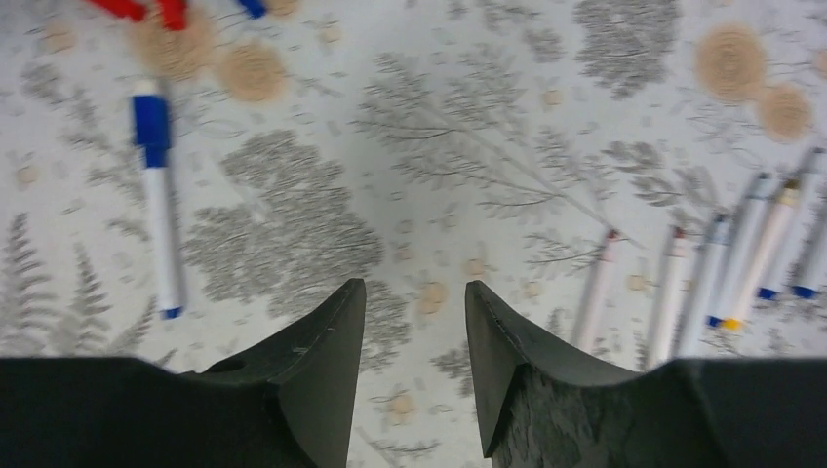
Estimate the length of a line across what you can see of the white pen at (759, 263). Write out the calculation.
Real span ≈ 8.9 cm
Endpoints: (731, 329), (796, 179)
Span in the image = √((796 − 731)² + (329 − 179)²) = 163 px
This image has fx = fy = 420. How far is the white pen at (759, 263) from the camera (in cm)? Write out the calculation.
Depth = focal length × real span / span in the image = 420 × 8.9 / 163 = 22.9 cm
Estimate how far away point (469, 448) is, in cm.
21.9
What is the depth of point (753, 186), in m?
0.226
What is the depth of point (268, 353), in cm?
8.2
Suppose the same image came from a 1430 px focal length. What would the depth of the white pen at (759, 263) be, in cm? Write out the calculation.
Depth = focal length × real span / span in the image = 1430 × 8.9 / 163 = 78.1 cm
